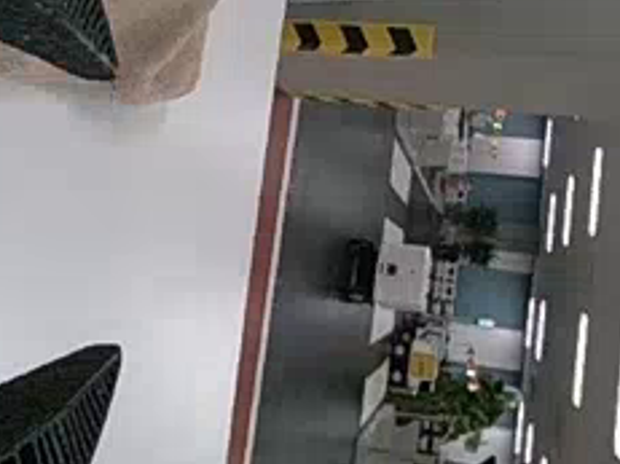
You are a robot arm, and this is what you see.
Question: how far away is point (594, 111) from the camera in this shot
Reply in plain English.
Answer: I'd estimate 8.5 feet.

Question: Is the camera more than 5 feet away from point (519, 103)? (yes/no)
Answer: yes

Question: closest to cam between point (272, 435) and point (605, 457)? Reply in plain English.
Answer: Going with point (272, 435).

